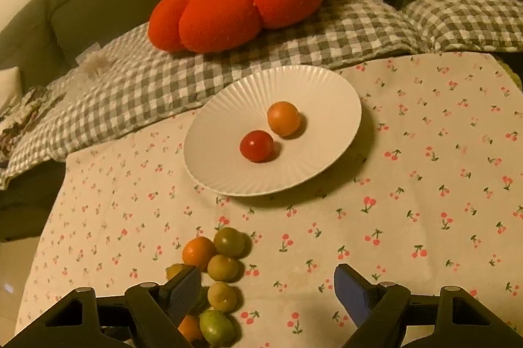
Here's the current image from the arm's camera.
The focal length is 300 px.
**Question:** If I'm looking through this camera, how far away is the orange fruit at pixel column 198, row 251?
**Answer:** Approximately 27.6 cm

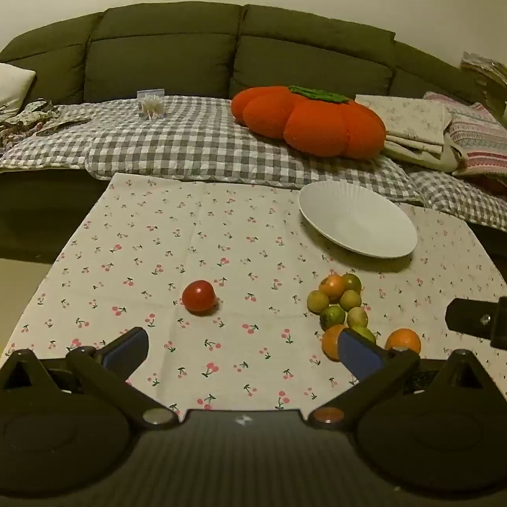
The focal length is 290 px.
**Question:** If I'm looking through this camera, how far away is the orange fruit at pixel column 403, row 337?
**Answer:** Approximately 28.5 cm

